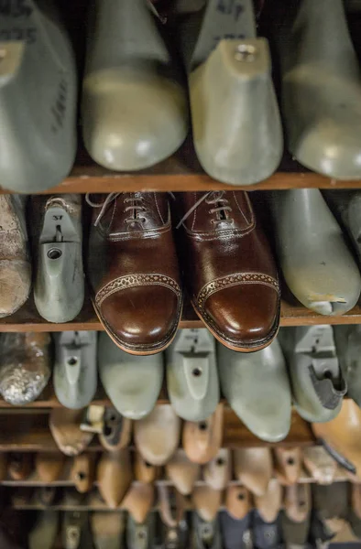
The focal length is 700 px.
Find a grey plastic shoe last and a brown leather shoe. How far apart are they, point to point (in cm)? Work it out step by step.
Grey plastic shoe last: pixel (60, 259), depth ~ 80.6 cm
Brown leather shoe: pixel (136, 271), depth ~ 82.5 cm
Difference across the image ~ 8.8 cm
Depth difference = 82.5 - 80.6 = 1.9 cm
Straight-line distance = sqrt(difference across the image**2 + depth difference**2) = sqrt(8.8**2 + 1.9**2) = 9.0 cm
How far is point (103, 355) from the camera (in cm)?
103.3
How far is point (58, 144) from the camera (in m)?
0.641
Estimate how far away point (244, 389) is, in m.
1.036
